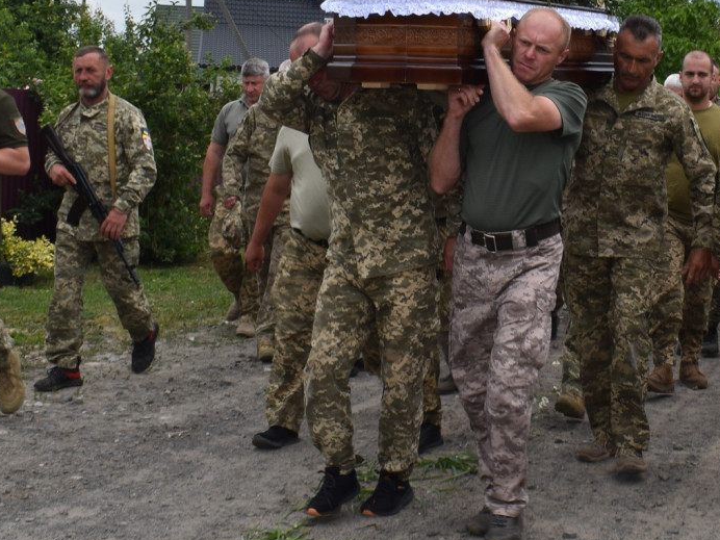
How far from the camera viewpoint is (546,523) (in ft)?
17.5

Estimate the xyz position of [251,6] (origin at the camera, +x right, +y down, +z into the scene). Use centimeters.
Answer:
(-461, -1123, 5223)

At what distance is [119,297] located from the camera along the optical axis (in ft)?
27.6

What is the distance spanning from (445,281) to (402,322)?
2.34 metres

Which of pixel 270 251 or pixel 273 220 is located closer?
pixel 273 220

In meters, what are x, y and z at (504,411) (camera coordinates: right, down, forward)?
(0.60, 0.58, 4.99)

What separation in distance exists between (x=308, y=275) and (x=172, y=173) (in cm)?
835

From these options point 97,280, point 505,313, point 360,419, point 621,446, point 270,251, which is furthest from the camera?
point 97,280

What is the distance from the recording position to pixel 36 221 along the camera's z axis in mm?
14560

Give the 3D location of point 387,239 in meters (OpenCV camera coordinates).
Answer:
(0.12, -0.13, 5.16)

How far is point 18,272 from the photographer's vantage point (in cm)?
1304

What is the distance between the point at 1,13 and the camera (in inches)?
1396

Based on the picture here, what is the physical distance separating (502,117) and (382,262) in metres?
0.80

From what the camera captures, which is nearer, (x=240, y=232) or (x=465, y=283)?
(x=465, y=283)

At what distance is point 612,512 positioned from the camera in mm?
5486

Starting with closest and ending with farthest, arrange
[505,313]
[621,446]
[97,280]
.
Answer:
[505,313], [621,446], [97,280]

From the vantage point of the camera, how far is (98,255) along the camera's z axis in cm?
829

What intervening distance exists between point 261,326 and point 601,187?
11.6ft

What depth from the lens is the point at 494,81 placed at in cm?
477

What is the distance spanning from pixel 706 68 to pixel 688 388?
87.1 inches

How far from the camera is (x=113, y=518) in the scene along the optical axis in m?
5.42

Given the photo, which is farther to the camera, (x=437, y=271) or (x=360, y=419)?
(x=360, y=419)

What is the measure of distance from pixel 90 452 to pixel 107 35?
30.4 feet
